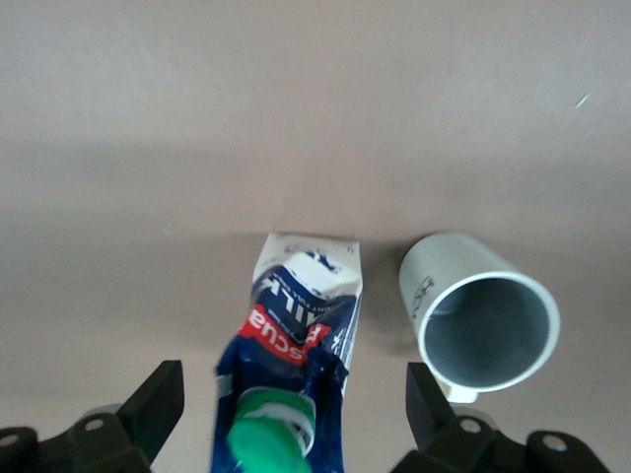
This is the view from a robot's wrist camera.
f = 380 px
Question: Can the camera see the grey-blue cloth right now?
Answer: No.

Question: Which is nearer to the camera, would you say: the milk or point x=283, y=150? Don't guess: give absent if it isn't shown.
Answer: milk

